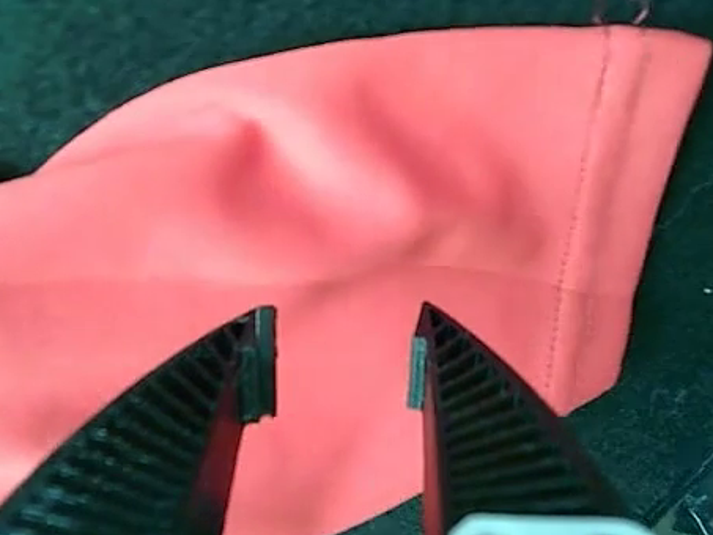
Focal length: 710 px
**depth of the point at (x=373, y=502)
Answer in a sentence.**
From where the picture was taken, the point at (x=373, y=502) is about 20.9 cm away.

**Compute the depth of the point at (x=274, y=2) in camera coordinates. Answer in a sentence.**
The depth of the point at (x=274, y=2) is 14.4 cm.

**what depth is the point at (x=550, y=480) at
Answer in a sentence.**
Measured from the camera, the point at (x=550, y=480) is 9.0 cm away.

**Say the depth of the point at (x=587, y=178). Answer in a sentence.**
The point at (x=587, y=178) is at a depth of 16.8 cm.

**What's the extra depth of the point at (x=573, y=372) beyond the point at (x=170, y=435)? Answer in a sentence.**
The point at (x=573, y=372) is more remote from the camera than the point at (x=170, y=435) by 9.2 cm.

